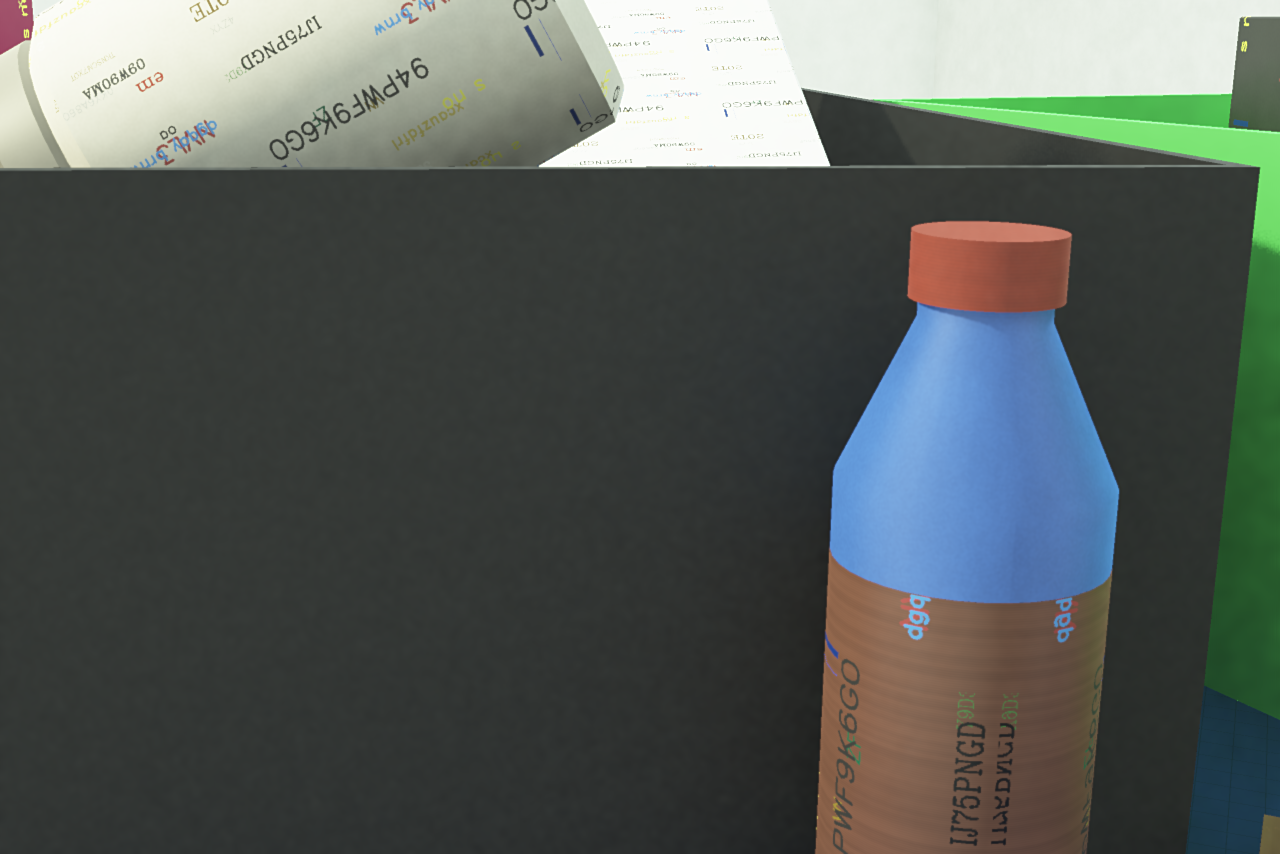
estimated 3D distance, the bottle at (969, 569) to the point at (530, 610): 100 millimeters
estimated depth of the bottle at (969, 569): 296 millimeters
true distance the point at (959, 712) to the point at (512, 571): 99 millimeters
distance camera to the point at (1251, 154): 464 millimeters
the point at (530, 610) camera range: 347 millimeters
the point at (512, 571) depth from viewpoint: 344 millimeters
Euclidean the point at (177, 449)–the point at (510, 509): 69 millimeters
depth to the point at (510, 509): 341 millimeters
